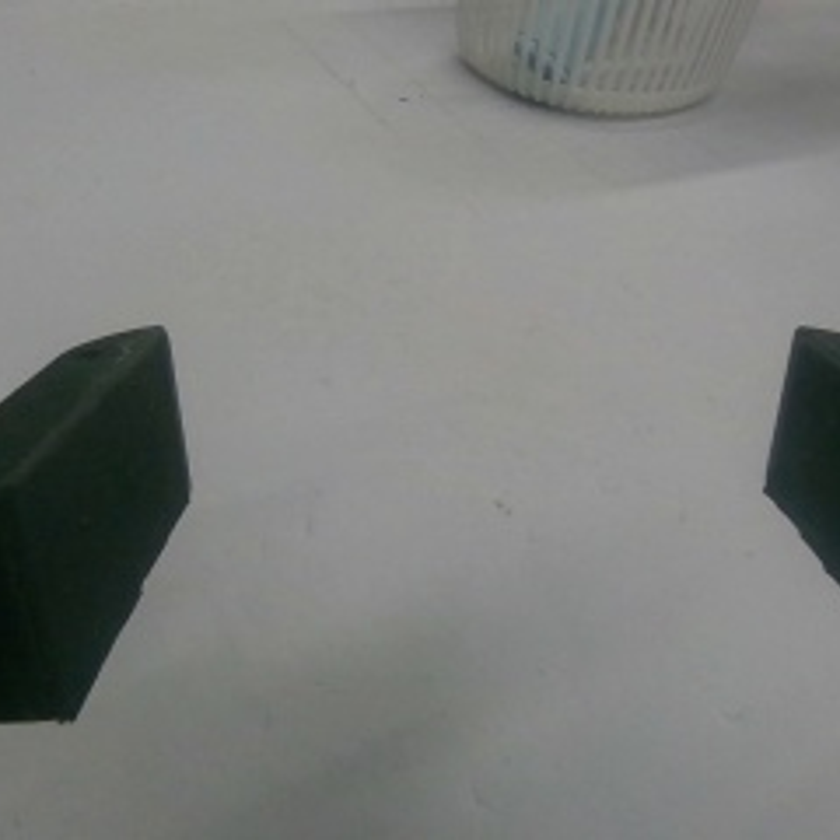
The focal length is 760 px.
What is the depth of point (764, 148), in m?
0.32
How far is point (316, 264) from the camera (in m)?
0.22
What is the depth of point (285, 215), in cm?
23.6
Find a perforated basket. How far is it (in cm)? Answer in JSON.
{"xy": [596, 57], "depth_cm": 29.3}
